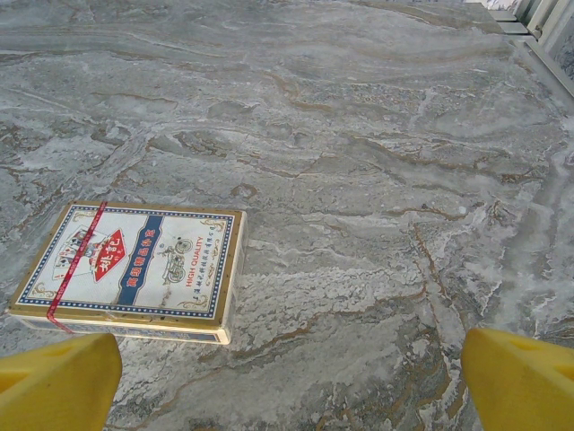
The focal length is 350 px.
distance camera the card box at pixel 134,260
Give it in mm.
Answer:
152 millimetres
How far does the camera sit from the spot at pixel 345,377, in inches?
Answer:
6 inches
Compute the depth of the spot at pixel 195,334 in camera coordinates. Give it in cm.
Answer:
14 centimetres
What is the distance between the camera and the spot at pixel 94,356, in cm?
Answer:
8 centimetres
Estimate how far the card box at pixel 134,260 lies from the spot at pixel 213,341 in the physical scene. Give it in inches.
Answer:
2 inches
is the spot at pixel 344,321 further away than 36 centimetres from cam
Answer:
no
